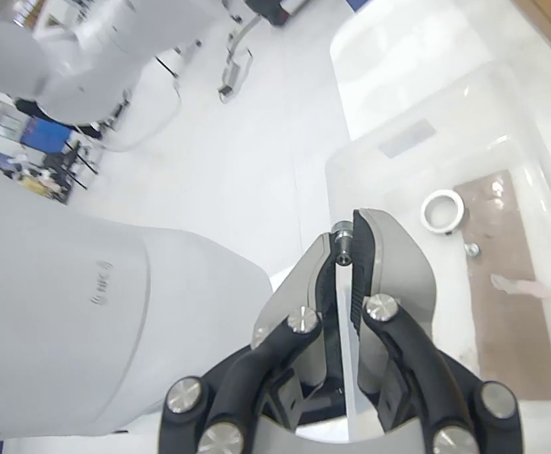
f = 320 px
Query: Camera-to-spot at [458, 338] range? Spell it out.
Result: eleven inches
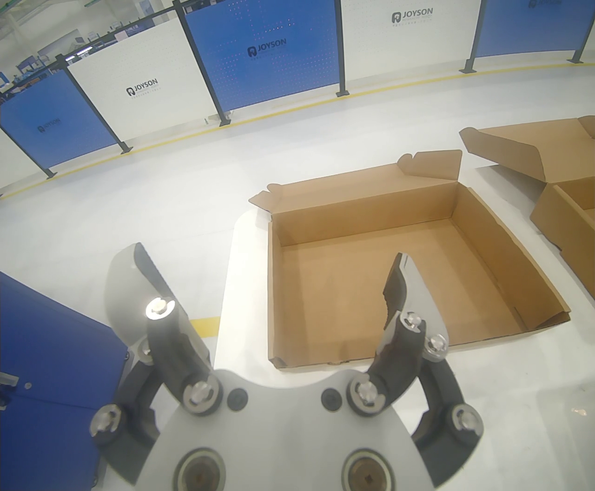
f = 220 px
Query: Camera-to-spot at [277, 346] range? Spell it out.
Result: ten inches
